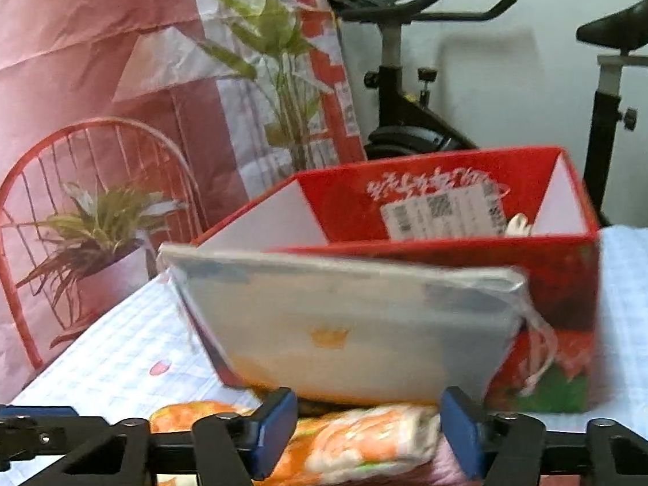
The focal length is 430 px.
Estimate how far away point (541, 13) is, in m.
0.975
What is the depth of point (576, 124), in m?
1.089
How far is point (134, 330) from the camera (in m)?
0.518
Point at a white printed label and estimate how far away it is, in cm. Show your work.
Position in the image: (467, 210)
Endpoints: (387, 229), (501, 206)
Size in pixels = sqrt((501 - 387)**2 + (229 - 206)**2) = 116 px
Physical size ~ 12.9 cm
Distance from the camera = focal length * physical size / size in pixels = 430 * 12.9 / 116 = 47.8 cm
